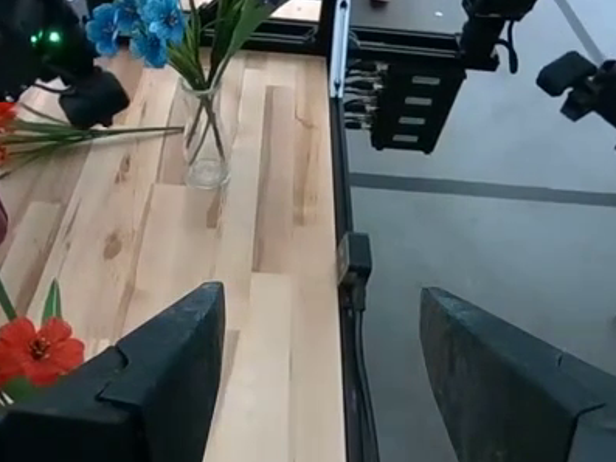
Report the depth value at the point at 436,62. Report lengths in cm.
Looking through the camera, the point at 436,62 is about 82.3 cm away.
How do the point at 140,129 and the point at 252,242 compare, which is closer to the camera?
Looking at the point at 140,129 and the point at 252,242, the camera sits closer to the point at 252,242.
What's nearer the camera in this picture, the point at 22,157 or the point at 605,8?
In the comparison between the point at 22,157 and the point at 605,8, the closer to the camera is the point at 22,157.
